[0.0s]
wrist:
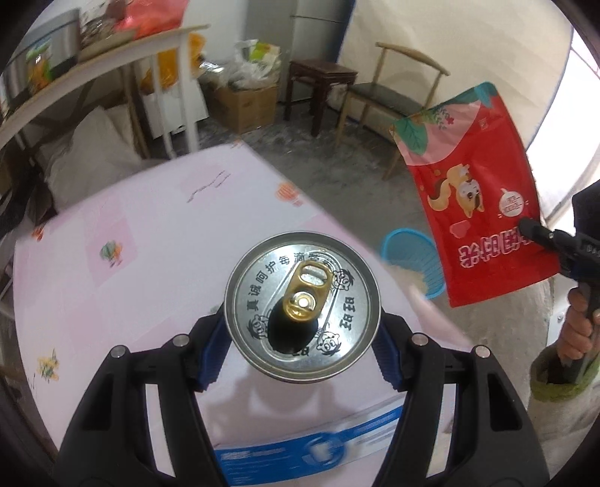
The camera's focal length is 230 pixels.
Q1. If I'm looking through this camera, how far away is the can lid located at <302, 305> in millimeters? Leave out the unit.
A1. 81

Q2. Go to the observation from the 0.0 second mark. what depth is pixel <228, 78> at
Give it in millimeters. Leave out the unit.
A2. 1096

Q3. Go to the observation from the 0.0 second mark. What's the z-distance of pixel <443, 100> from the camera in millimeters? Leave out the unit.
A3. 997

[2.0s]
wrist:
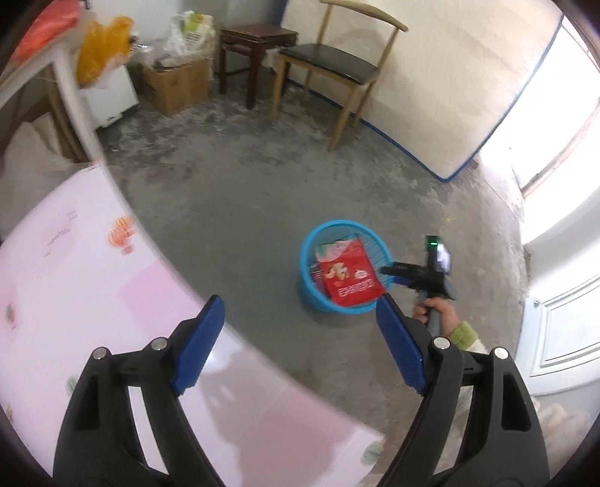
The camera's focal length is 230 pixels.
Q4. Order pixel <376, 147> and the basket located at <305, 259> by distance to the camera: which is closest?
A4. basket located at <305, 259>

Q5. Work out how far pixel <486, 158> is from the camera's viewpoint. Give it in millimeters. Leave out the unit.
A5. 1605

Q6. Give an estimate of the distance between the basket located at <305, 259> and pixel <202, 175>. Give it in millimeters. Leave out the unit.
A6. 594

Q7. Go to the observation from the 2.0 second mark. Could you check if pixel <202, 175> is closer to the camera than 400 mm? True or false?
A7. False.

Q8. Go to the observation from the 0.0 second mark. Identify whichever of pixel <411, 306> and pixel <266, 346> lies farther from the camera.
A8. pixel <411, 306>

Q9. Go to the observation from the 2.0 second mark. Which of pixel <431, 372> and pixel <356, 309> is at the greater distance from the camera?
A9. pixel <356, 309>

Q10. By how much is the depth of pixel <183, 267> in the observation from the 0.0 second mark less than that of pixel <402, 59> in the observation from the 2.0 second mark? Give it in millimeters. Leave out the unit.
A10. 546

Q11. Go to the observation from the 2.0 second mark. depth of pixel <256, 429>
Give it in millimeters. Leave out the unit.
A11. 162

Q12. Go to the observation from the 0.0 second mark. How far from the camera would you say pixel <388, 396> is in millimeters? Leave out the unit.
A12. 204

